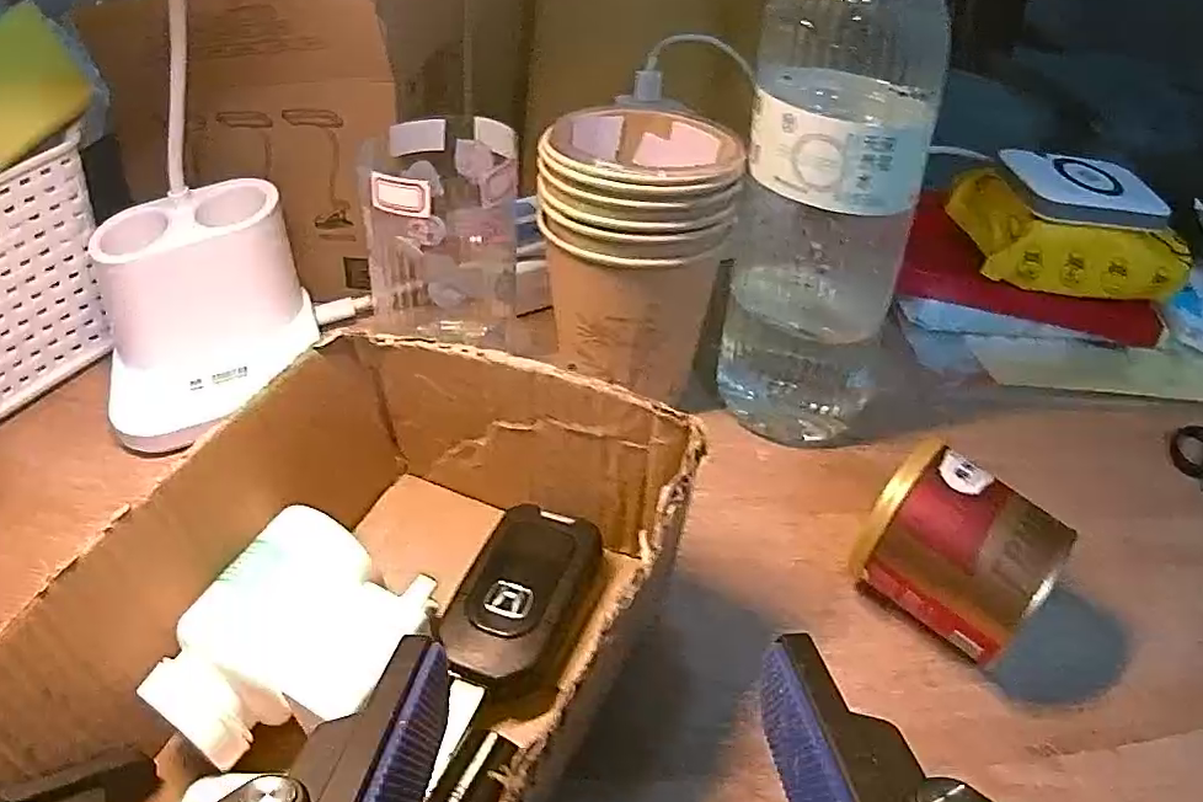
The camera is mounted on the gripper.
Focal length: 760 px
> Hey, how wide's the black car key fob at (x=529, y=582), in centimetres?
about 3.5 centimetres
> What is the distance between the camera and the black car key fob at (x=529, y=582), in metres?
about 0.223 metres
